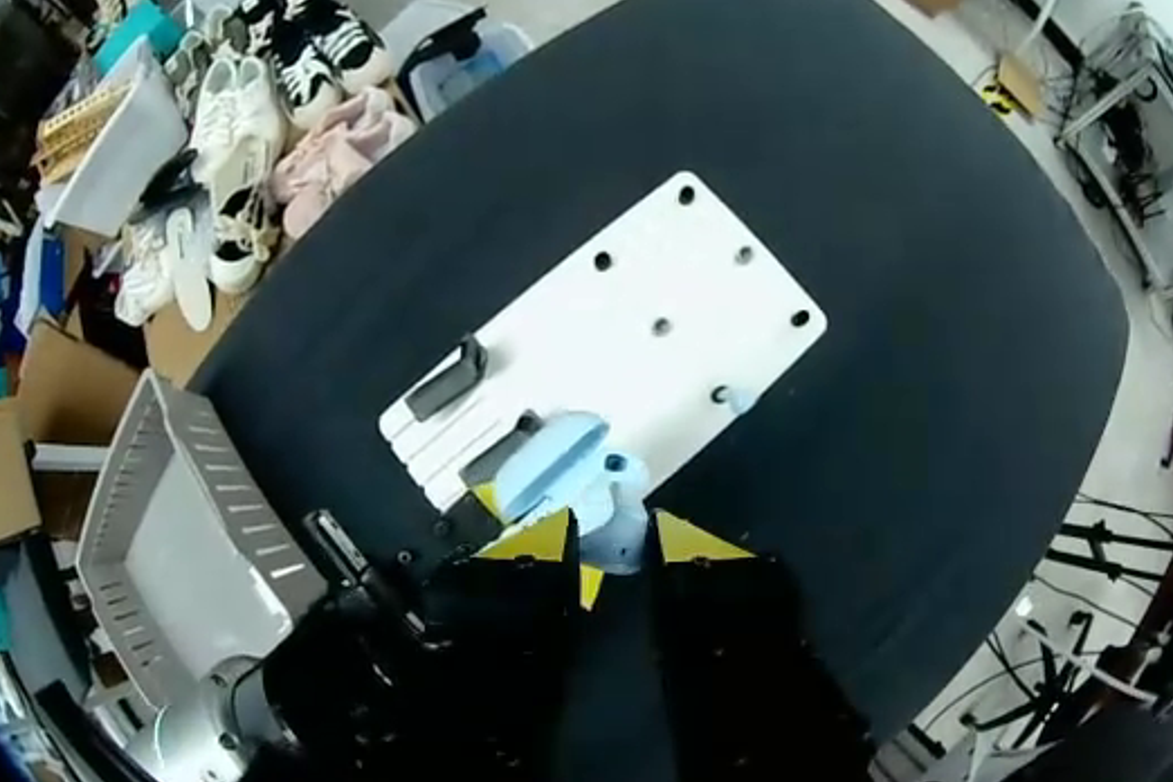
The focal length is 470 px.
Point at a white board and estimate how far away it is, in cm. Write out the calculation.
Location: (673, 308)
Endpoints: (530, 286), (676, 469)
Apparent span = sqrt((676 - 530)^2 + (469 - 286)^2) = 234 px
True span: about 16.0 cm
Distance from the camera = focal length * true span / apparent span = 470 * 16.0 / 234 = 32.1 cm
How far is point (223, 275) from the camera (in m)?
0.543
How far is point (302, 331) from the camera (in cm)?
33.4
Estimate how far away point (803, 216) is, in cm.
34.5
